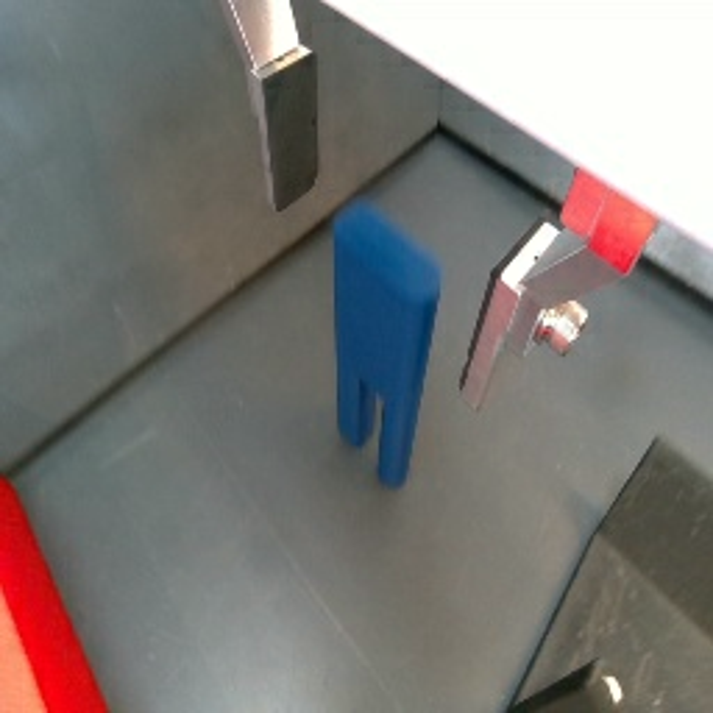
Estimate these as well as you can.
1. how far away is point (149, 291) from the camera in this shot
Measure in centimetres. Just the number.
23
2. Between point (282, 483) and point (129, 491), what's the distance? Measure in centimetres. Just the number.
7
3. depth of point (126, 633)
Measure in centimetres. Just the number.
18
